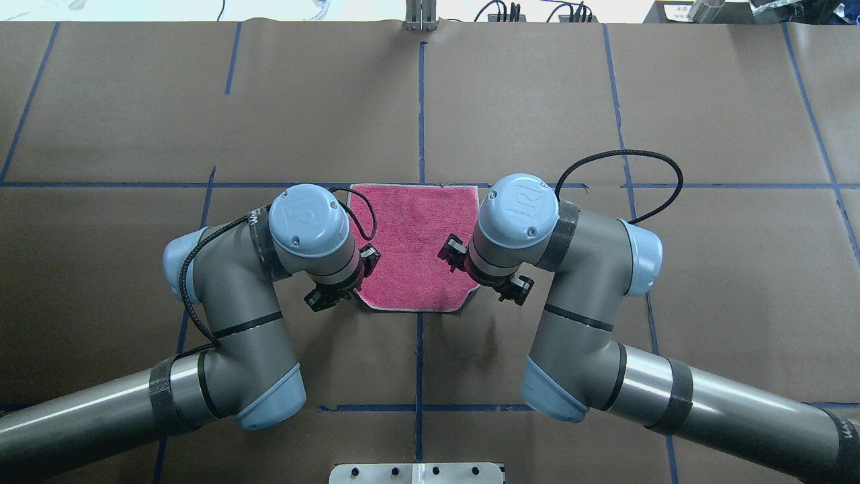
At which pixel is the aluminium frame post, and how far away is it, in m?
(420, 15), 0.991 m
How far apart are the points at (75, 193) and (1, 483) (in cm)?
60.5
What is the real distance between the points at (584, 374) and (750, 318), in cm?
51.9
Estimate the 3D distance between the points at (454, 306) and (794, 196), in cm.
68.7
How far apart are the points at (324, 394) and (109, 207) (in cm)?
53.6
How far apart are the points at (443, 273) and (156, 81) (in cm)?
72.5
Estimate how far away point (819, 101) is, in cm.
97.7
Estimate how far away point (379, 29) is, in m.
1.028
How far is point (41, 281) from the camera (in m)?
0.823
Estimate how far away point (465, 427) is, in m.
0.744
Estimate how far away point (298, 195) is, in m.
0.489
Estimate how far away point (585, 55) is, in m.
1.014
